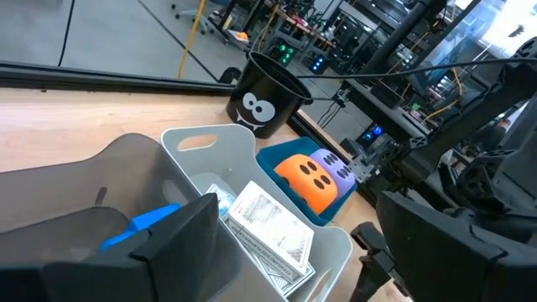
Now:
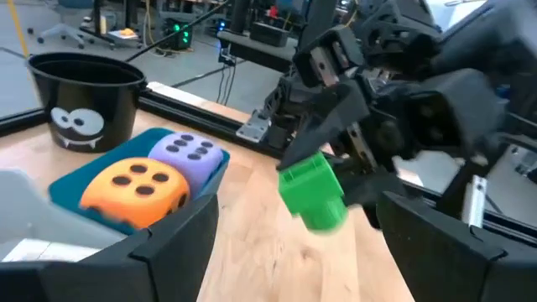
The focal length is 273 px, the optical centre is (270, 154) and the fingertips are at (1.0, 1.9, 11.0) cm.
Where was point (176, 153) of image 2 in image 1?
[330, 166]
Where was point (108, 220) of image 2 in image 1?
[292, 192]
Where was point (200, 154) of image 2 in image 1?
[344, 174]
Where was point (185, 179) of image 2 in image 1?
[336, 188]
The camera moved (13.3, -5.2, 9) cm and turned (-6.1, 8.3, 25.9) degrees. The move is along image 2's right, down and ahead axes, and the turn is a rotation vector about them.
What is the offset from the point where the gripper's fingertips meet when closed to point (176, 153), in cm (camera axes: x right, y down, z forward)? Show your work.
Same point in image 1: (330, 166)
Lens distortion: small
Corrected for the turn = (330, 166) rotated by (6.1, -8.3, -25.9) degrees = (284, 120)
Disparity in x = 284 - 176 = 108 px
Pixels from centre = 284 - 270 = 14 px
Depth = (focal length × move right - pixels from centre × move ahead) / disparity = (273 × 13.3 - 14 × 9) / 108 = (3630.9 - 126) / 108 = 3504.9 / 108 = 32.5 cm
Right of the camera = (x - centre x) × depth / focal length = (176 - 270) × 32.5 / 273 = -11.2 cm
Down from the camera = (y - centre y) × depth / focal length = (153 - 154) × 32.5 / 273 = -0.1 cm
From the fingertips = (right, down, depth) - fingertips = (-11.2, -0.1, 32.5) - (1.0, 1.9, 11.0) = (-12.2, -2.0, 21.5) cm
Between the fingers? no
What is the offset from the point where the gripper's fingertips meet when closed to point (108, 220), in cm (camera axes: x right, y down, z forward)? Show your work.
Same point in image 1: (292, 192)
Lens distortion: small
Corrected for the turn = (292, 192) rotated by (6.1, -8.3, -25.9) degrees = (261, 159)
Disparity in x = 261 - 108 = 153 px
Pixels from centre = 261 - 270 = -9 px
Depth = (focal length × move right - pixels from centre × move ahead) / disparity = (273 × 13.3 - (-9) × 9) / 153 = (3630.9 - (-81)) / 153 = 3711.9 / 153 = 24.3 cm
Right of the camera = (x - centre x) × depth / focal length = (108 - 270) × 24.3 / 273 = -14.4 cm
Down from the camera = (y - centre y) × depth / focal length = (220 - 154) × 24.3 / 273 = 5.9 cm
From the fingertips = (right, down, depth) - fingertips = (-14.4, 5.9, 24.3) - (1.0, 1.9, 11.0) = (-15.4, 4.0, 13.3) cm
Between the fingers? no
